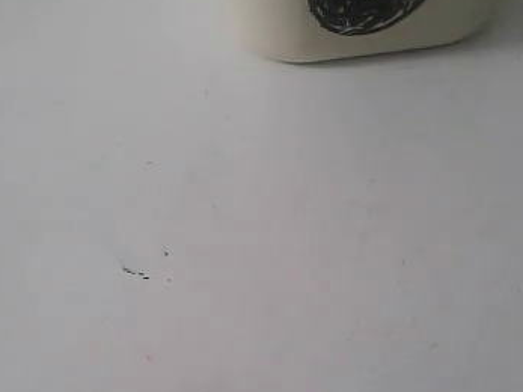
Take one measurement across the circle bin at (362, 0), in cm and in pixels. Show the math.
Real span ≈ 12.3 cm
Edge pixels: (235, 8), (493, 8)
Apparent span = 493 - 235 = 258 px
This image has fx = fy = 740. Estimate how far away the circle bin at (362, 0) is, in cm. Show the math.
Depth = focal length × real span / apparent span = 740 × 12.3 / 258 = 35.3 cm
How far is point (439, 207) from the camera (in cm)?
32.8
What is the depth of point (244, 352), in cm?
29.0
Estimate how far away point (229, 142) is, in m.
0.362
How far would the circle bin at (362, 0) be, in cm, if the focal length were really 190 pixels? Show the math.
Depth = focal length × real span / apparent span = 190 × 12.3 / 258 = 9.1 cm
